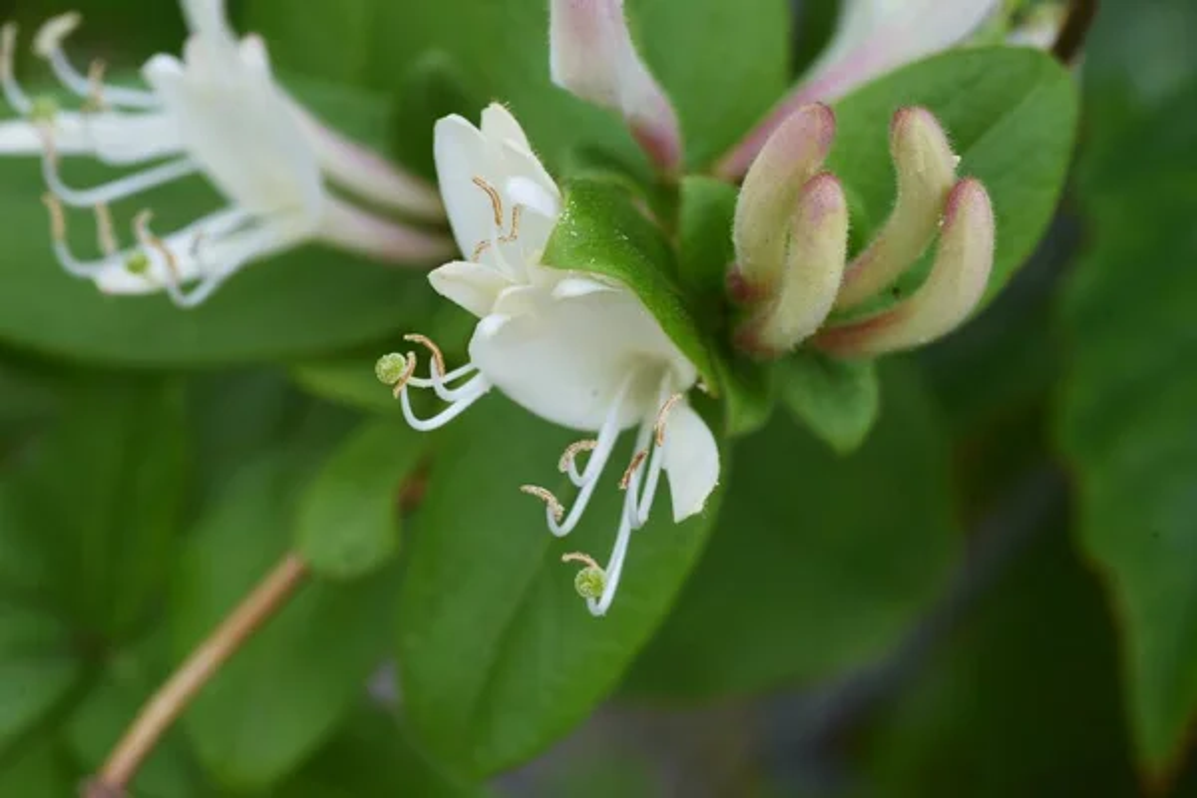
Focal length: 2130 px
The pink-tipped bud near (910, 206) is how far from the camera? I need it in cm. Roughly is fine.
16 centimeters

So how far away from us is the white petal near (577, 356) in this picture? I need it in cm. Roughly is fine.
16 centimeters

